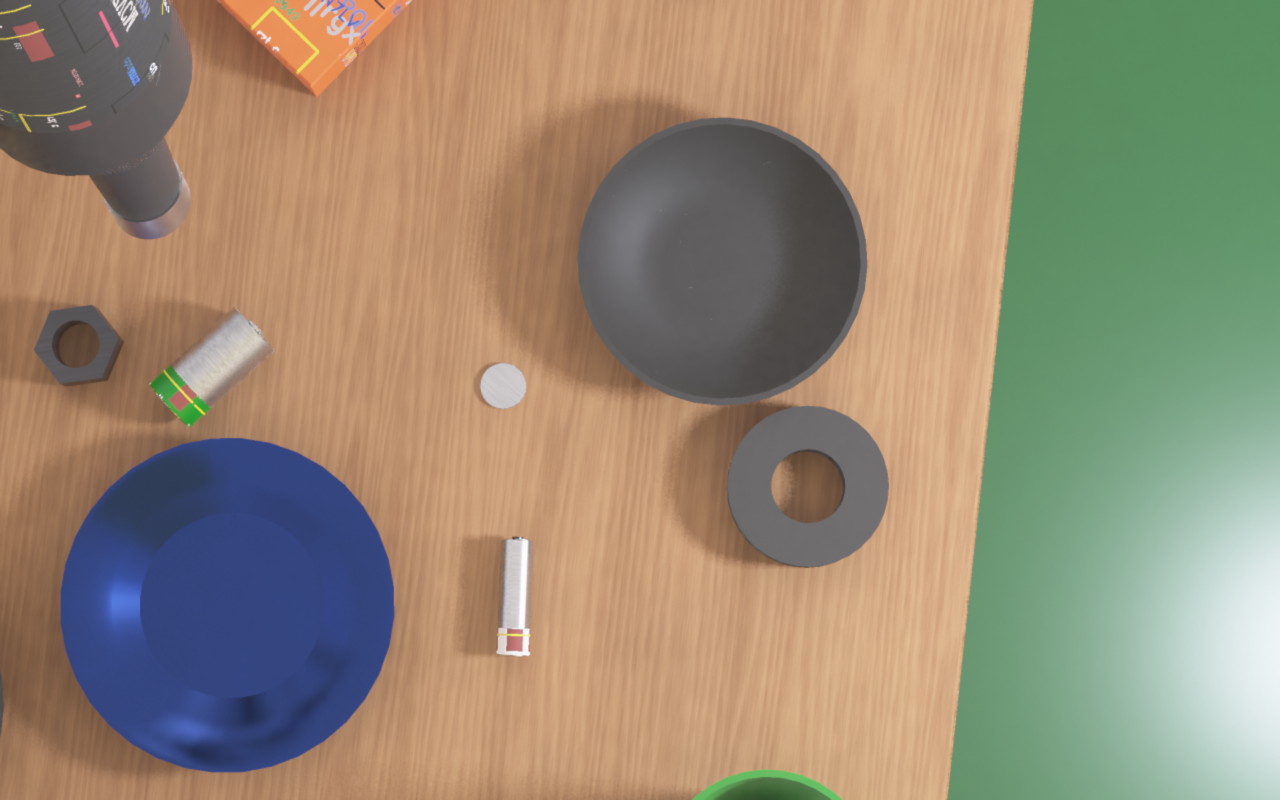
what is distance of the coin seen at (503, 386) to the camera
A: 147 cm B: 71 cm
A: 147 cm
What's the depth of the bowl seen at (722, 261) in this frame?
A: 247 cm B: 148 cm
B: 148 cm
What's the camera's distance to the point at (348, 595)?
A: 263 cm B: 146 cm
B: 146 cm
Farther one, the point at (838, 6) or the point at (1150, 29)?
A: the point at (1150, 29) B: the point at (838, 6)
A: the point at (1150, 29)
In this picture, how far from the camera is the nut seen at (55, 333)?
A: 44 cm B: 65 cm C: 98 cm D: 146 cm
D: 146 cm
